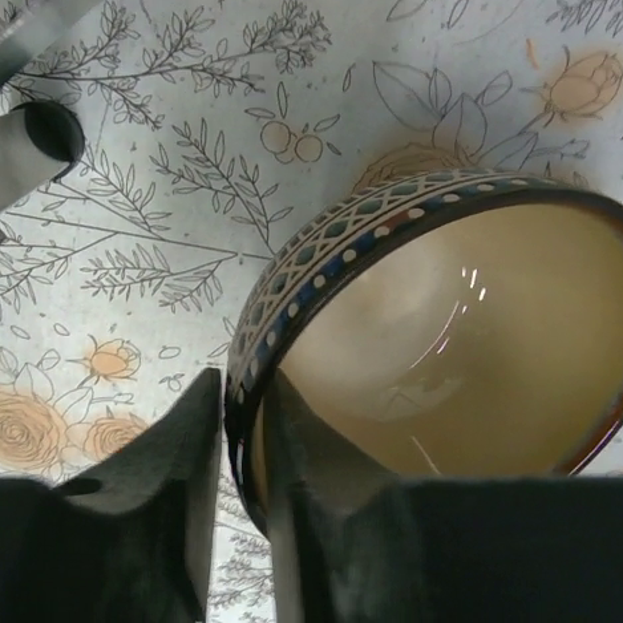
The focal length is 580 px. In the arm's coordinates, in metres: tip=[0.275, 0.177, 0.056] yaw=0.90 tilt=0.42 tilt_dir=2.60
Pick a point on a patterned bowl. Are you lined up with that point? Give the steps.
Patterned bowl: at (456, 316)
Spot straight below the gripper: (241, 381)
Gap right in the picture ~ 0.062 m
Gap up in the picture ~ 0.005 m
Picture right, in the arm's axes = (cos(yaw), sin(yaw)) = (cos(0.90), sin(0.90)) = (0.622, 0.783)
Picture up, in the arm's axes = (-sin(yaw), cos(yaw)) = (-0.783, 0.622)
Move = gap right * picture right + gap up * picture up = 0.062 * (0.622, 0.783) + 0.005 * (-0.783, 0.622) = (0.035, 0.052) m
Goal = tip + move = (0.275, 0.177) + (0.035, 0.052) = (0.310, 0.229) m
Distance to move = sqrt(0.035**2 + 0.052**2) = 0.063 m
Lined up (within 0.02 m)? 0.063 >= 0.02, so no
